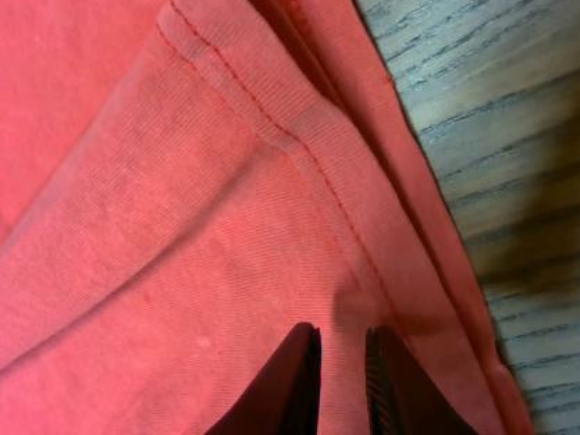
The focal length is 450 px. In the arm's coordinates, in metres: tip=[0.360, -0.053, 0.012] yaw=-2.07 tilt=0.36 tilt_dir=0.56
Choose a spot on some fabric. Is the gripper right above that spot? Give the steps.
Fabric: at (170, 199)
Going straight down, the gripper lands at: (360, 311)
Offset right in the image ≈ -0.049 m
Offset up in the image ≈ 0.025 m
Image right, in the arm's axes = (cos(yaw), sin(yaw)) = (cos(-2.07), sin(-2.07)) = (-0.479, -0.878)
Image up, in the arm's axes = (-sin(yaw), cos(yaw)) = (0.878, -0.479)
Move = offset right · image right + offset up · image up = -0.049 · (-0.479, -0.878) + 0.025 · (0.878, -0.479) = (0.045, 0.031) m
Target = tip + move = (0.360, -0.053) + (0.045, 0.031) = (0.405, -0.022) m
Length of the move = √(0.045² + 0.031²) = 0.055 m
Lined up (within 0.02 m)? 0.055 ≥ 0.02, so no
